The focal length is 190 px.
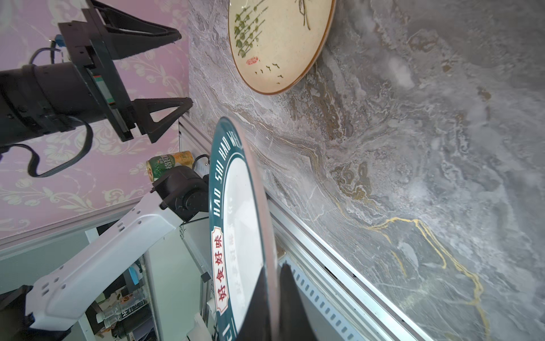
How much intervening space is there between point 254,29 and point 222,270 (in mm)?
310

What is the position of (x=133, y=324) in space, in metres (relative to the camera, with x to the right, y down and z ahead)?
(-0.783, 0.824, 1.065)

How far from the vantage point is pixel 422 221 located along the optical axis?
200 mm

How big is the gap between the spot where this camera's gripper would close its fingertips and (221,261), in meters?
0.127

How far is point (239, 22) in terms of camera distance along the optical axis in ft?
0.961

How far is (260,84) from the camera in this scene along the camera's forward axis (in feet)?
0.933

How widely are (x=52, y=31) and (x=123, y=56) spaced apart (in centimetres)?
35.7

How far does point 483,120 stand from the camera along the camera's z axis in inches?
6.06

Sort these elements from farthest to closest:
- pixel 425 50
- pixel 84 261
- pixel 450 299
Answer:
1. pixel 84 261
2. pixel 450 299
3. pixel 425 50

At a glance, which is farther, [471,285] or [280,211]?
[280,211]

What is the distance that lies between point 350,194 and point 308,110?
11.9cm

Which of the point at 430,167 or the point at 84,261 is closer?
the point at 430,167

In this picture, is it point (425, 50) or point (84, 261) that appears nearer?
point (425, 50)

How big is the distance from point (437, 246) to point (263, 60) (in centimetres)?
30.6

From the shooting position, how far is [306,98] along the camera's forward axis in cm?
26.4

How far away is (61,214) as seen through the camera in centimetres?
51.0

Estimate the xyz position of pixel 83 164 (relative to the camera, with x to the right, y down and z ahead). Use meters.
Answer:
(-0.487, -0.005, 0.488)

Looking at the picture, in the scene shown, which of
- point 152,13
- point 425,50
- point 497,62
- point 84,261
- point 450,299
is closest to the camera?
point 497,62

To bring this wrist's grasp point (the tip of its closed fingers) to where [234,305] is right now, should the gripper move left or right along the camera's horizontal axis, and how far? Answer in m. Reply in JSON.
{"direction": "left", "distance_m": 0.034}

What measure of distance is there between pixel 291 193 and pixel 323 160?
0.282ft

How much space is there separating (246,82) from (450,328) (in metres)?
0.372

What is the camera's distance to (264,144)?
1.128 ft

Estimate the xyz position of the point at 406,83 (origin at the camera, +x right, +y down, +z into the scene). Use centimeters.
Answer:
(12.7, -7.4, 18.3)

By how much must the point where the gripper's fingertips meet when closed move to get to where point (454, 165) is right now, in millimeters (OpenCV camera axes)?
(164, -51, 78)

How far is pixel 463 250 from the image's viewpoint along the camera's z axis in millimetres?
181

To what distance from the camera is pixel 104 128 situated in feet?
1.578

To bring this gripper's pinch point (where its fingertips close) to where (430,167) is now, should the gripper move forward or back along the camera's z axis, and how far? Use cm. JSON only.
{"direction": "forward", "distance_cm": 9.1}
